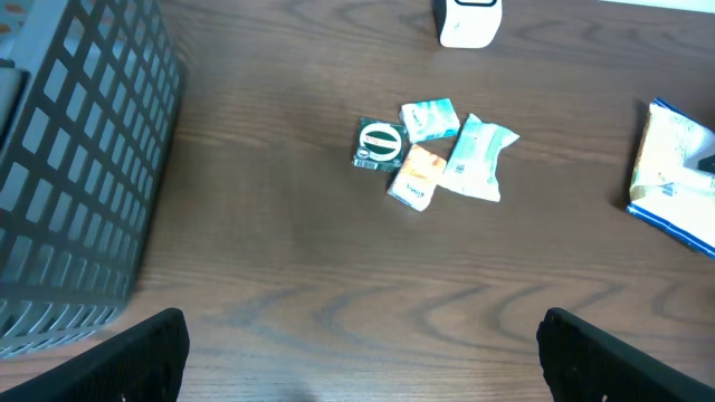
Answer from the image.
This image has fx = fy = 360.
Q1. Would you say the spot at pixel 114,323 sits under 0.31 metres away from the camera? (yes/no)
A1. No

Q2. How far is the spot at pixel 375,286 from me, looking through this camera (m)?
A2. Looks like 0.44 metres.

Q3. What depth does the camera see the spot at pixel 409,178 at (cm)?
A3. I'd say 46 centimetres.

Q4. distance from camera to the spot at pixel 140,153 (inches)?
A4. Its depth is about 14 inches.

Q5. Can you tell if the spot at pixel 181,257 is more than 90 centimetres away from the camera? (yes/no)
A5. No

